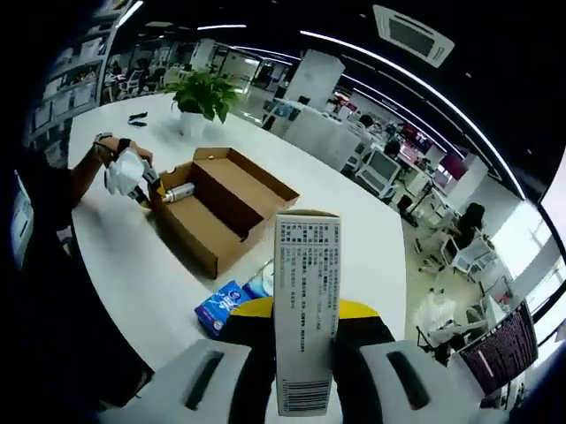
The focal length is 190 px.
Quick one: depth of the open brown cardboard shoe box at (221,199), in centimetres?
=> Around 46 centimeters.
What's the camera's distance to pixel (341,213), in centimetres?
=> 76 centimeters, roughly.
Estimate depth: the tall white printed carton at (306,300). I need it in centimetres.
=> Roughly 7 centimeters from the viewpoint.
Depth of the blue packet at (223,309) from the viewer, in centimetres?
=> Depth: 26 centimeters.
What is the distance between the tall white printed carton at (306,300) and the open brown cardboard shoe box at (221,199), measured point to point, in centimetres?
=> Around 44 centimeters.
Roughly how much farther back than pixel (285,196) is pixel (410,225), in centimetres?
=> Looks like 260 centimeters.
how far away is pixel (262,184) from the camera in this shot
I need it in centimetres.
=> Looks like 57 centimeters.
